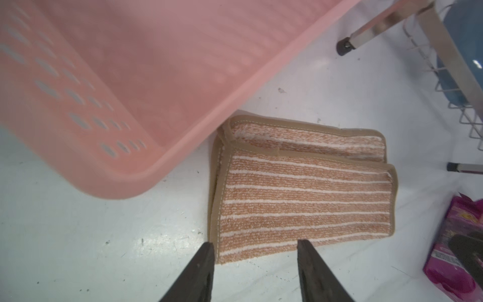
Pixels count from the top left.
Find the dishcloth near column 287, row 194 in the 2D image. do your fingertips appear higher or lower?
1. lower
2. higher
1. lower

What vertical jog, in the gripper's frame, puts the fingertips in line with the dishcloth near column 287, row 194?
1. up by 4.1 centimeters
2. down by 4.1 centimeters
2. down by 4.1 centimeters

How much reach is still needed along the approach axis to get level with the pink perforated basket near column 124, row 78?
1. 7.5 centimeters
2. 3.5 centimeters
1. 7.5 centimeters

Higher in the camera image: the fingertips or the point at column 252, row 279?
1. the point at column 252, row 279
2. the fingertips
2. the fingertips

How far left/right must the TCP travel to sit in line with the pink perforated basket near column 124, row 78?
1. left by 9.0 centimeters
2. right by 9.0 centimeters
1. left by 9.0 centimeters

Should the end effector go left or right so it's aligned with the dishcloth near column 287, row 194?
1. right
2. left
1. right

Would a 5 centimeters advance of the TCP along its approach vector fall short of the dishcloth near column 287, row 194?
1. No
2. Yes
2. Yes

